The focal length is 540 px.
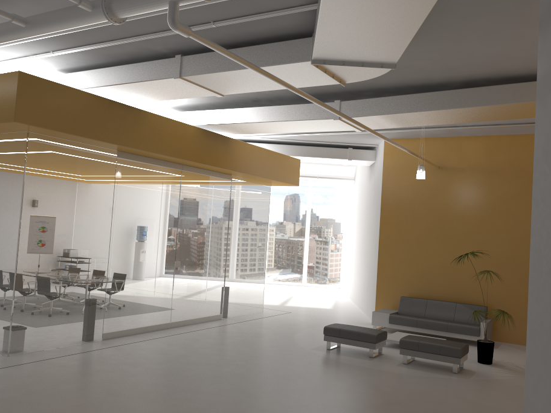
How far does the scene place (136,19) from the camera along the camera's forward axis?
650 centimetres

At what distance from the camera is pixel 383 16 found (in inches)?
196

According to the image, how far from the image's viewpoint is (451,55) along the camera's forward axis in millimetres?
7035

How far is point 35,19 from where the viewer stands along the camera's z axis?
556 centimetres

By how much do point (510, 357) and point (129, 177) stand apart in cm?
777

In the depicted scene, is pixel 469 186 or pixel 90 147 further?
pixel 469 186

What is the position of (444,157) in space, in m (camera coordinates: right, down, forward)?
(3.92, -1.13, 12.38)

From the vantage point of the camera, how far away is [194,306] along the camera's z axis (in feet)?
37.1

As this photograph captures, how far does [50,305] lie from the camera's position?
8.32 metres

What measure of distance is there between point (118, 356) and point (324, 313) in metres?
6.93

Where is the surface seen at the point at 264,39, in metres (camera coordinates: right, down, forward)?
(-0.14, -2.15, 6.89)

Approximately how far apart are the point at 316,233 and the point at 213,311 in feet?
32.2

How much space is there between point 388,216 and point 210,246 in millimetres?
4387

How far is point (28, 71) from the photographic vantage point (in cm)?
915

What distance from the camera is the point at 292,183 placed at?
45.0ft

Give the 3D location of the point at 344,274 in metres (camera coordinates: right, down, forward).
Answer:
(2.56, 2.54, 19.99)

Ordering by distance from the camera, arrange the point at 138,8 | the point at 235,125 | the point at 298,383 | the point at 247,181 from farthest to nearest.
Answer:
the point at 247,181
the point at 235,125
the point at 298,383
the point at 138,8

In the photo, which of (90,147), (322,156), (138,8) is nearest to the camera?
(138,8)

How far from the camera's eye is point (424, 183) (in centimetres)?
1258

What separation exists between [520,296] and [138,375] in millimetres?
8183

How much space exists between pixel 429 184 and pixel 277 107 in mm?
4752

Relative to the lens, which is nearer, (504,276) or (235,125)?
(235,125)

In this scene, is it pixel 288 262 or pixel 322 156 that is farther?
pixel 288 262
